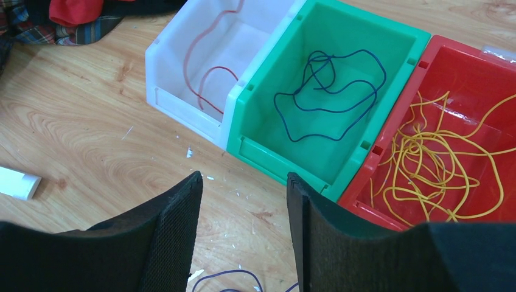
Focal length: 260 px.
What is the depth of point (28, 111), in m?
0.380
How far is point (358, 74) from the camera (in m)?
0.306
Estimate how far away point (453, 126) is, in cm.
27.4
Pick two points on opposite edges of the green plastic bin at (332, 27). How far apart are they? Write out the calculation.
Actual size ≈ 11.8 cm
Opposite edges: (265, 60), (383, 123)
Size in pixels = √((383 − 265)² + (123 − 60)²) = 134 px
